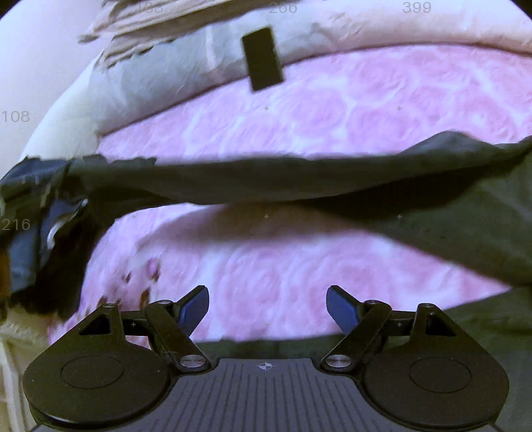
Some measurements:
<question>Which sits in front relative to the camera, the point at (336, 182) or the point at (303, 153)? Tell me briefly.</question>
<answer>Should be the point at (336, 182).</answer>
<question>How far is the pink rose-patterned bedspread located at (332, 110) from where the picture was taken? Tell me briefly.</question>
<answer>Estimated at 34.1 cm.</answer>
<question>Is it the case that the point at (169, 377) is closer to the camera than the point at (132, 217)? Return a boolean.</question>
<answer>true</answer>
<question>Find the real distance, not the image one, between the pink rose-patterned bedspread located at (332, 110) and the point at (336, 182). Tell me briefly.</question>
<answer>18.6 cm or so.</answer>
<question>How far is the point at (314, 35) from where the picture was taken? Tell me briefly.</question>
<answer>Roughly 37.7 cm from the viewpoint.</answer>
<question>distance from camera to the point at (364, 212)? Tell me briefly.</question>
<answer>Depth: 25.2 cm.</answer>
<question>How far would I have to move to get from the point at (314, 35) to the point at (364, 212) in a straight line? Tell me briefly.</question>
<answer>39.3 cm</answer>
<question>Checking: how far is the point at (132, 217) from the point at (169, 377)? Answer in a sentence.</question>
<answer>They're about 47.4 cm apart.</answer>
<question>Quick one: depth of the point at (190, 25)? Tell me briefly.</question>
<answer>Estimated at 45.6 cm.</answer>
